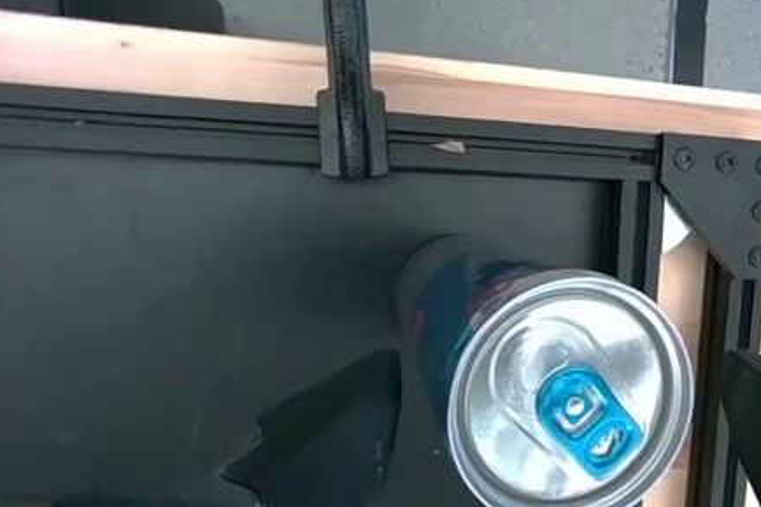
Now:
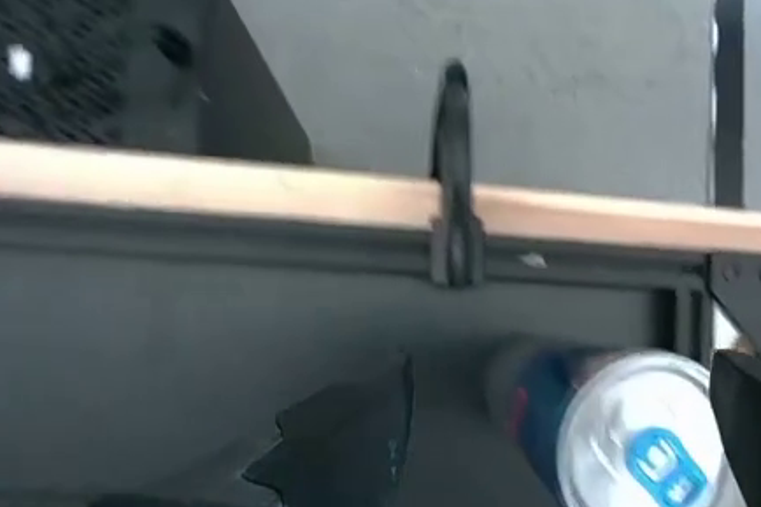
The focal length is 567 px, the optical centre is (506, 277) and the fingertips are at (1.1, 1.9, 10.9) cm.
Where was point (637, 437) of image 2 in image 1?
[551, 382]
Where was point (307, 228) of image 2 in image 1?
[153, 107]
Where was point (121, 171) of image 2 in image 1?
out of view
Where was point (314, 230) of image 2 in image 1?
[163, 110]
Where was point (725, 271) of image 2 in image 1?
[677, 158]
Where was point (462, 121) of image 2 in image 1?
out of view
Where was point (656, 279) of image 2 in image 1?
[598, 168]
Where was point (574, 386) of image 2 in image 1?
[474, 325]
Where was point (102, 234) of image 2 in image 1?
out of view
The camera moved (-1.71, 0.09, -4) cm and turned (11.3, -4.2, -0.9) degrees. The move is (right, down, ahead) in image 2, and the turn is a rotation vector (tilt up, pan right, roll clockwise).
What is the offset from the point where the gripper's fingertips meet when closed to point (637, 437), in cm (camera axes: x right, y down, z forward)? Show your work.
Same point in image 1: (551, 382)
Lens distortion: small
Corrected for the turn = (551, 382) rotated by (-11.3, 4.2, 0.9) degrees = (595, 506)
Parallax in y = 506 - 437 = 69 px
Pixels from centre = 506 - 277 = 229 px
Depth = (focal length * move down - pixels from centre * move ahead) / parallax = (567 * 0.09 - 229 * (-4)) / 69 = (51.03 - (-916)) / 69 = 967.03 / 69 = 14.0 cm
Right of the camera = (x - centre x) * depth / focal length = (637 - 506) * 14.0 / 567 = 3.2 cm
Down from the camera = (y - centre y) * depth / focal length = (437 - 277) * 14.0 / 567 = 4.0 cm
From the fingertips = (right, down, depth) - fingertips = (3.2, 4.0, 14.0) - (1.1, 1.9, 10.9) = (2.1, 2.1, 3.1) cm
Between the fingers? no
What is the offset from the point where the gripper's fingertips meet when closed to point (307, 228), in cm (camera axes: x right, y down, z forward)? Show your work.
Same point in image 1: (153, 107)
Lens distortion: small
Corrected for the turn = (153, 107) rotated by (-11.3, 4.2, 0.9) degrees = (222, 223)
Parallax in x = 222 - 307 = -85 px
Pixels from centre = 222 - 506 = -284 px
Depth = (focal length * move right - pixels from centre * move ahead) / parallax = (567 * (-1.71) - (-284) * (-4)) / (-85) = (-969.57 - 1136) / (-85) = -2105.57 / (-85) = 24.8 cm
Right of the camera = (x - centre x) * depth / focal length = (307 - 506) * 24.8 / 567 = -8.7 cm
Down from the camera = (y - centre y) * depth / focal length = (228 - 277) * 24.8 / 567 = -2.1 cm
From the fingertips = (right, down, depth) - fingertips = (-8.7, -2.1, 24.8) - (1.1, 1.9, 10.9) = (-9.8, -4.0, 13.9) cm
Between the fingers? no
